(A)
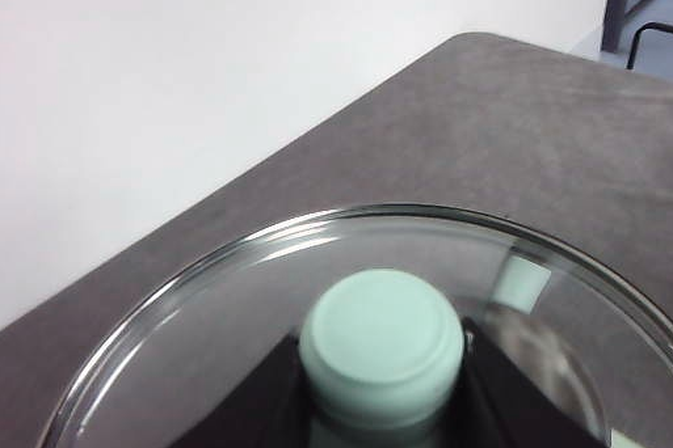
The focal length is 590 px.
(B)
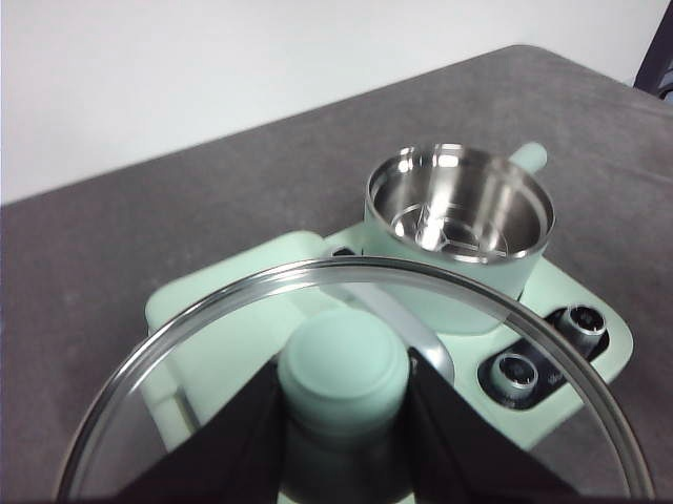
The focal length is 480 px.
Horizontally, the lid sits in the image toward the right.
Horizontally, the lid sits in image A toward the left.
